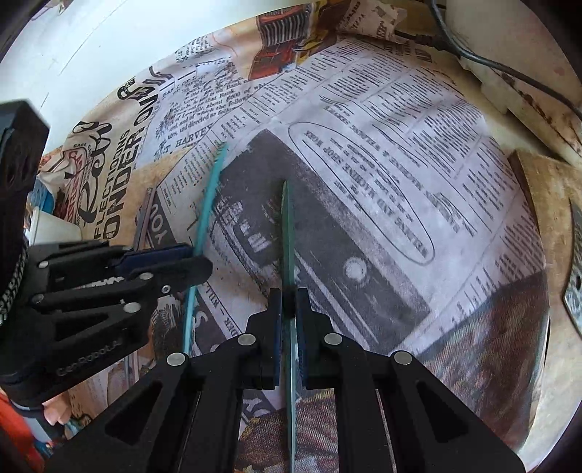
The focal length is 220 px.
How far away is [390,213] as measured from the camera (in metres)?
0.123

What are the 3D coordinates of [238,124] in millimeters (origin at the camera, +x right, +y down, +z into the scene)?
(-40, -100, 174)

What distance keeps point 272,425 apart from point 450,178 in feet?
0.659

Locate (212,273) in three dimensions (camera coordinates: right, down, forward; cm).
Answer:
(-4.9, 2.2, 14.7)

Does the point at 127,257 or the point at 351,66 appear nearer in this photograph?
the point at 127,257

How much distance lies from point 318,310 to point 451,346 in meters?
0.087

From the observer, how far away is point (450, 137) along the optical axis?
0.119 metres

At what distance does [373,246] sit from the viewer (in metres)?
0.122

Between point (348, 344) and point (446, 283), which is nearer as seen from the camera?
point (348, 344)

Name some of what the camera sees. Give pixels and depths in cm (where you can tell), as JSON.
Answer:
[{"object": "white cup", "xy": [51, 227]}, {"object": "dark green chopstick", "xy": [287, 226], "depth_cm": 13.5}, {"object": "wooden board", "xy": [545, 204]}]

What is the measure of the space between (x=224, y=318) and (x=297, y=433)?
9.3 cm

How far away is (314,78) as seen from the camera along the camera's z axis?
168 mm

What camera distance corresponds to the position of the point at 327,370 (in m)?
0.067

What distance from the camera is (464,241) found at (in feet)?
0.343

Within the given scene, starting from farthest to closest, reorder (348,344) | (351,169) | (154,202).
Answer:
(154,202)
(351,169)
(348,344)

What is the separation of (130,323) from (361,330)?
11.3 centimetres

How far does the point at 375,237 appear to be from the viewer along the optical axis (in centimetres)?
12.3

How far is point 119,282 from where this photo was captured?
8.4 centimetres
